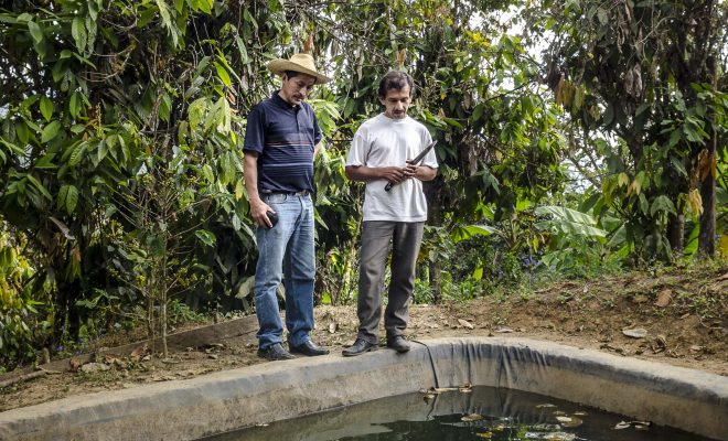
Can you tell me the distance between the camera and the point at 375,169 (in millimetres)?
4660

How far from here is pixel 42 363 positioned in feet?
17.1

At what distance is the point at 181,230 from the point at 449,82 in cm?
337

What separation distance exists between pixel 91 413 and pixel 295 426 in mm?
1009

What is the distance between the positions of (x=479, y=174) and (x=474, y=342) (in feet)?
9.44

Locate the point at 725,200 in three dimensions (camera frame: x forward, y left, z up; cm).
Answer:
(748, -329, 19)

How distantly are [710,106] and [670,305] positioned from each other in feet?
5.63

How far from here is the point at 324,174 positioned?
5.82 metres

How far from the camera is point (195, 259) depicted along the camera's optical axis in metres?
6.11

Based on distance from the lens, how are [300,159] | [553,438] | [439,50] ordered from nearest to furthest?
1. [553,438]
2. [300,159]
3. [439,50]

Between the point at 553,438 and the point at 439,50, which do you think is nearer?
the point at 553,438

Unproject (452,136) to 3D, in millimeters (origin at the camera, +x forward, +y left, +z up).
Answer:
(7902, -854, 811)

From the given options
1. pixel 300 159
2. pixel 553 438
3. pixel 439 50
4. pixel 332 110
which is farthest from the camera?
pixel 439 50

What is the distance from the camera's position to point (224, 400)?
13.1 feet

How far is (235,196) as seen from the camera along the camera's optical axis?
17.0 ft

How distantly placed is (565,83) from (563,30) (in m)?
0.51

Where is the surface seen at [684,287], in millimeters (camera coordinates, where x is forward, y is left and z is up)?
(5418, -2112, -440)

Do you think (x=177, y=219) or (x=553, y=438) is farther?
(x=177, y=219)

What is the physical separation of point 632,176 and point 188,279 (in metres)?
3.46

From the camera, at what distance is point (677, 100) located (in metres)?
6.15

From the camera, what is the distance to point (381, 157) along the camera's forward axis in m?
4.75

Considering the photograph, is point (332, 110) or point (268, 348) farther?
point (332, 110)

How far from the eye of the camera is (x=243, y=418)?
405 cm
